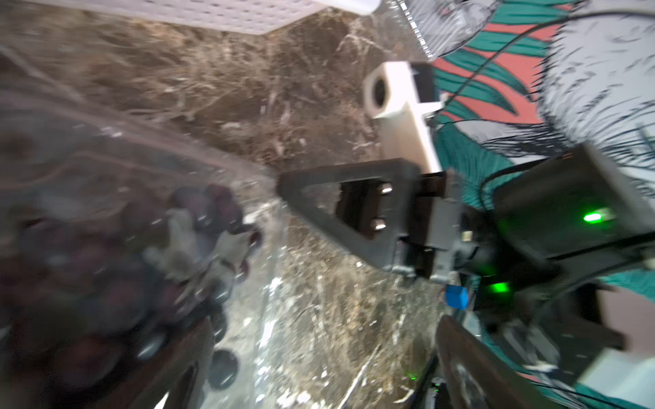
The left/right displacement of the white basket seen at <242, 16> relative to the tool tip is 6 centimeters to the left.
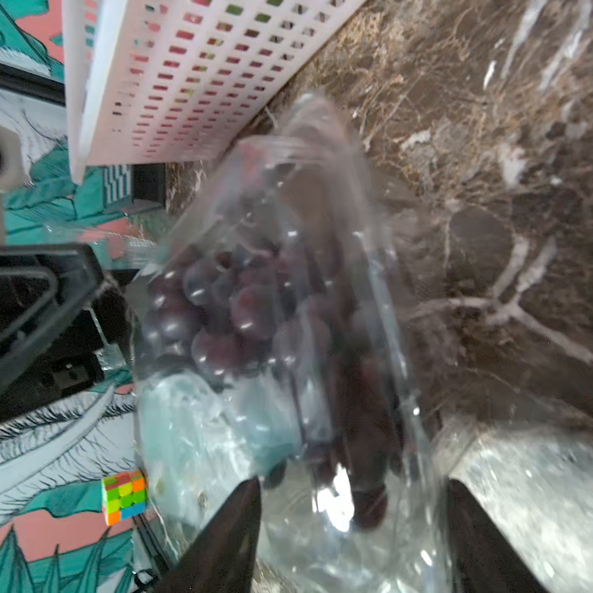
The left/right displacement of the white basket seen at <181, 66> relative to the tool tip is 8 centimeters to the left.
